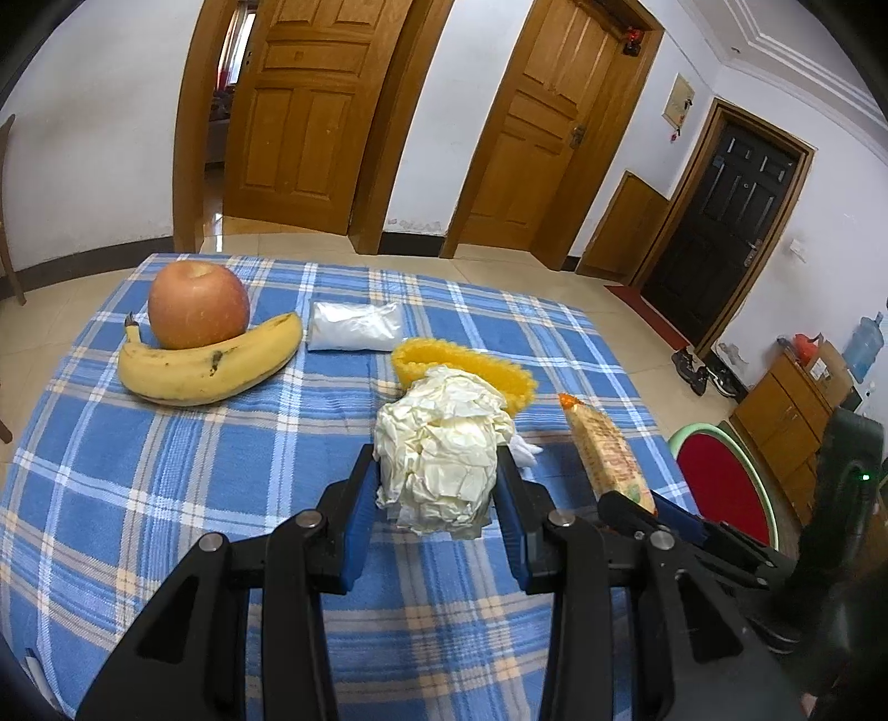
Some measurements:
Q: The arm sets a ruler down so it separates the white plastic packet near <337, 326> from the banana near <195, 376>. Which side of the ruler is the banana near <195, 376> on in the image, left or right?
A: left
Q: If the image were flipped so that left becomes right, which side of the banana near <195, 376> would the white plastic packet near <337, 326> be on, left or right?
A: left
